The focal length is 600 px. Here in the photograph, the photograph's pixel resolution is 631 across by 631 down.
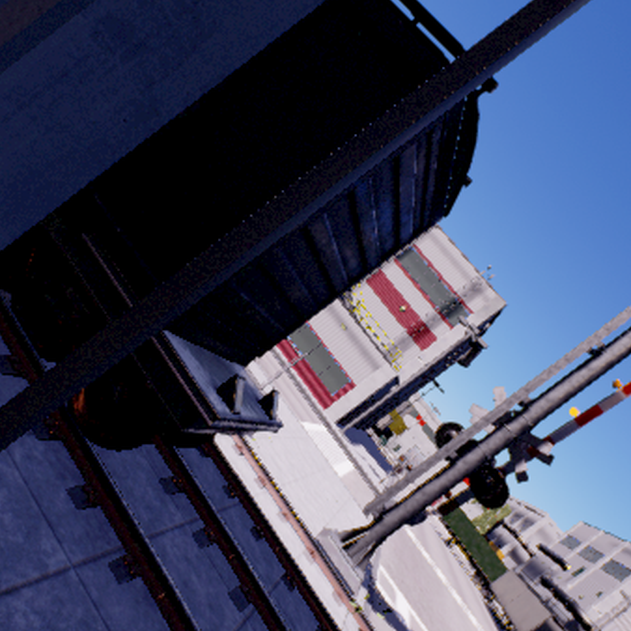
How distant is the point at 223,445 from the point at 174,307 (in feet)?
23.7

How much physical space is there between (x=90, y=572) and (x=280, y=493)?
22.0 ft

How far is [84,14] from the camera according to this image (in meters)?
2.47

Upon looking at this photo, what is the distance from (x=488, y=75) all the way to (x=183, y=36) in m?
2.07

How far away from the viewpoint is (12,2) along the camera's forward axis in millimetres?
2443

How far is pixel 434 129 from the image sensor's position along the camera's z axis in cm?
548

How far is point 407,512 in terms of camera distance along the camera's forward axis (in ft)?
39.8

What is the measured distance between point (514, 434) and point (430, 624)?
34.3 feet

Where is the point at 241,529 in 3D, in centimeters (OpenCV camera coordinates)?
(-106, 306, 846)

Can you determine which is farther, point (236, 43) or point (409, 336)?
point (409, 336)

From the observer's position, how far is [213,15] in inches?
115

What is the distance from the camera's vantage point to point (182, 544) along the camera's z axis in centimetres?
642

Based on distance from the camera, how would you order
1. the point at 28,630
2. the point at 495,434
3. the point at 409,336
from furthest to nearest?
the point at 409,336
the point at 495,434
the point at 28,630

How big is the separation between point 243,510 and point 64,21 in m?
7.89

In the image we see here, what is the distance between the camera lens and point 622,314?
39.8ft

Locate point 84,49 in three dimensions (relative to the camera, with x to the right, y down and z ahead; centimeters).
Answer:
(-101, -116, 260)

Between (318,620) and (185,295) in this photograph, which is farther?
(318,620)

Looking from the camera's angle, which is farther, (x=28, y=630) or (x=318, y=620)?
(x=318, y=620)

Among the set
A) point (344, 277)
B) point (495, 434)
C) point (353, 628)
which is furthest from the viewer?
point (495, 434)

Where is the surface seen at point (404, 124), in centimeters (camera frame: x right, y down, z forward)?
(56, -121, 384)

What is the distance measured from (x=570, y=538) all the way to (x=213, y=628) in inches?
3198

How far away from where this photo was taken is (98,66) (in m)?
2.72

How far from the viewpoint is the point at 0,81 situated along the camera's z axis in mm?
2467
